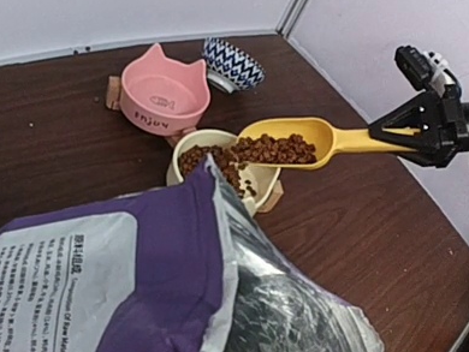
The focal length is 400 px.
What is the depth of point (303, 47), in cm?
91.2
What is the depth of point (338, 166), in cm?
64.6
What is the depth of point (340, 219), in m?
0.572
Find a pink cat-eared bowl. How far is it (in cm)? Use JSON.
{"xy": [165, 91], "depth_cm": 58.4}
